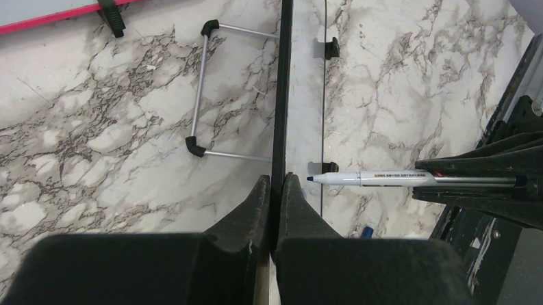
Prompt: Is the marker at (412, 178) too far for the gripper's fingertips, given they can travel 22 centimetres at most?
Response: No

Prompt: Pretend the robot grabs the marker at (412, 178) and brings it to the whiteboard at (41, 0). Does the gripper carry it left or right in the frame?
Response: left

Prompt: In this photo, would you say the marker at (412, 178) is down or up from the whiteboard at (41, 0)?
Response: down

